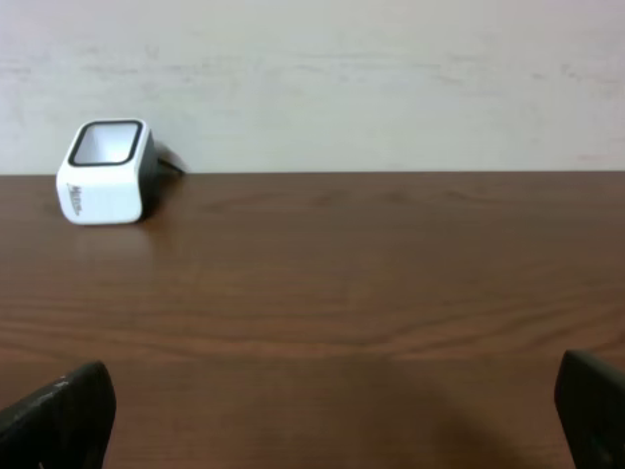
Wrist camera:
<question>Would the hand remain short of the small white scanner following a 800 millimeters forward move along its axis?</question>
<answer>No.</answer>
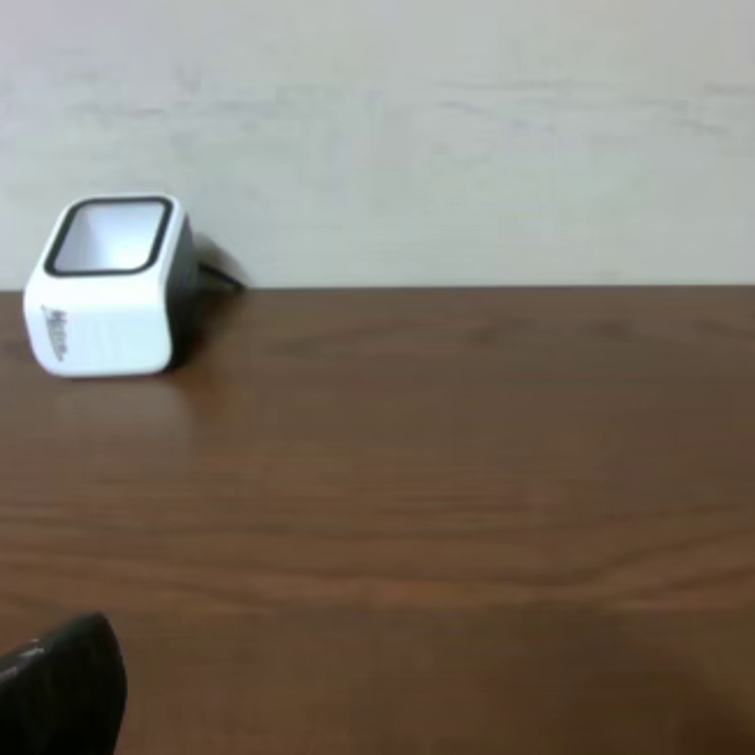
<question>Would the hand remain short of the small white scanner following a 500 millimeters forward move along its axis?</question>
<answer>No.</answer>
